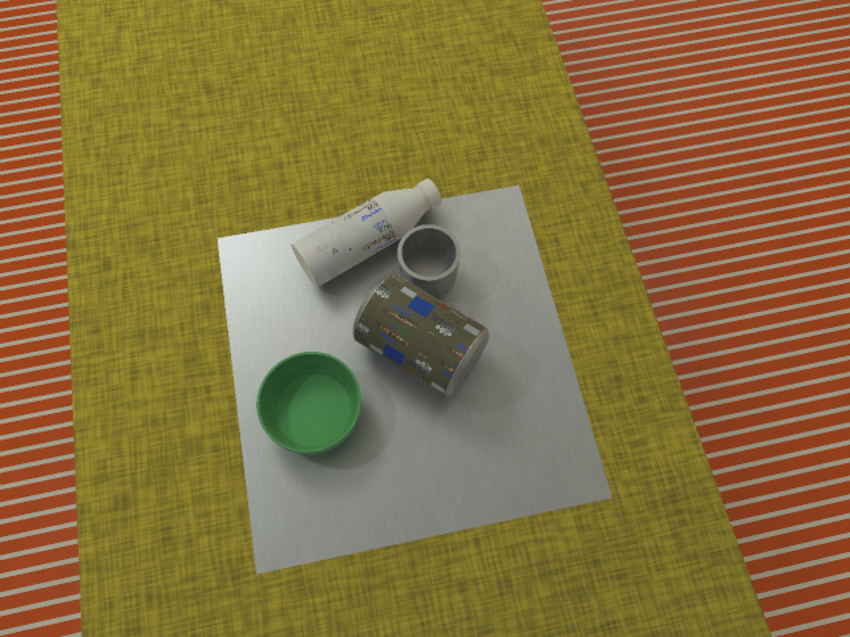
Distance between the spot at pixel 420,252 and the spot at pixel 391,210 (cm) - 6cm
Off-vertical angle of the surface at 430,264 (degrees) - 90 degrees
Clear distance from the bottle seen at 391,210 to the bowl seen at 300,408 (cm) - 8cm
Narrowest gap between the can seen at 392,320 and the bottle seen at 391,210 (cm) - 4cm
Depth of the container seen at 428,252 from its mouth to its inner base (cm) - 4cm
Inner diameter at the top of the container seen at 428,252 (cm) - 5cm
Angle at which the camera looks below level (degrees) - 68 degrees
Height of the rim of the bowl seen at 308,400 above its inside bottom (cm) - 3cm
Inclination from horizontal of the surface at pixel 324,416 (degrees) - 0 degrees
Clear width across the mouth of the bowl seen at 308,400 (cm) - 9cm
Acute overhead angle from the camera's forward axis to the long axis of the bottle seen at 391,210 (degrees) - 55 degrees
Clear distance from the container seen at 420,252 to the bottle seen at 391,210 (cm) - 1cm
